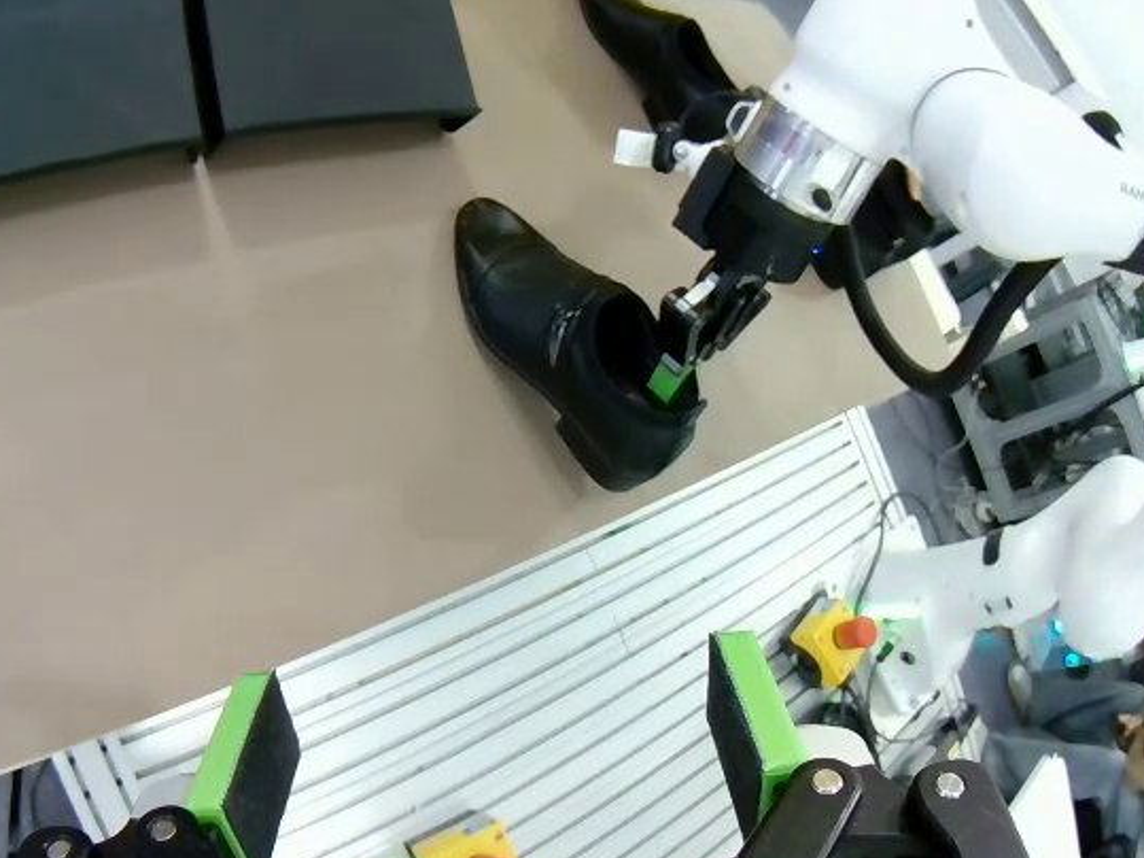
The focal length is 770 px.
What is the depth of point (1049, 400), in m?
2.26
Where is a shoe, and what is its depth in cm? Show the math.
Position in the image: (561, 323)
Opposite edges: (518, 374), (626, 287)
Size in pixels = √((626 - 518)² + (374 - 287)²) = 139 px
True size ≈ 10.3 cm
Distance = focal length × true size / size in pixels = 770 × 10.3 / 139 = 57.1 cm
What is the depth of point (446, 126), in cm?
63.5
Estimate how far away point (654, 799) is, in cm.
72.6
